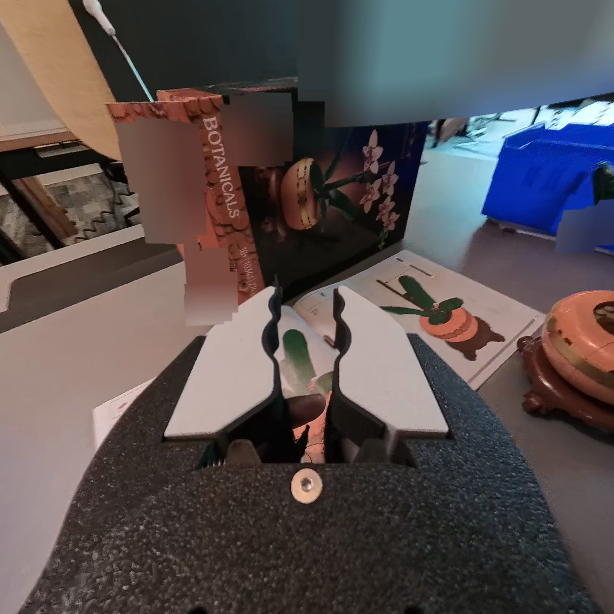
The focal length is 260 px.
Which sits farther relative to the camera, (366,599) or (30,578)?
(30,578)

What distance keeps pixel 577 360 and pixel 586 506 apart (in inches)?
3.33

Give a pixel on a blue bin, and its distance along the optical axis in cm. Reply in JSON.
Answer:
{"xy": [545, 186], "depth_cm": 32.7}

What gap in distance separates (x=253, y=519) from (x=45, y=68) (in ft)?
1.04

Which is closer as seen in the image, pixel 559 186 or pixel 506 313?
pixel 506 313

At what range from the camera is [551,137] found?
43.7 centimetres

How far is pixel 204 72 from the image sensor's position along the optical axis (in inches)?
9.53

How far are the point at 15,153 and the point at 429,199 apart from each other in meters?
1.66

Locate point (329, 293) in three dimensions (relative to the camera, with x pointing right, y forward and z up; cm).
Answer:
(2.6, 29.9, 1.5)

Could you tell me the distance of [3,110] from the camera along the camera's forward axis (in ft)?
10.85

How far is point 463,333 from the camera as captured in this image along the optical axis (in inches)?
9.81

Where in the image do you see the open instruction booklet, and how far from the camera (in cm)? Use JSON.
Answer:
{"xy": [432, 299], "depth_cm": 28.8}

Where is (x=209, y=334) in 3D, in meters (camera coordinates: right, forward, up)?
(-0.036, 0.095, -0.010)

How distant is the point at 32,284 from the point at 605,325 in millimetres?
606

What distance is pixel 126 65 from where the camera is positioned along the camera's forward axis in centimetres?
21.1

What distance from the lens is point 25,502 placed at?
0.561 ft

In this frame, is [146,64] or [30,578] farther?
[146,64]

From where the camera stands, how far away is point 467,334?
0.814 ft

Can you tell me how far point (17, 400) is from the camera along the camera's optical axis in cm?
22.8
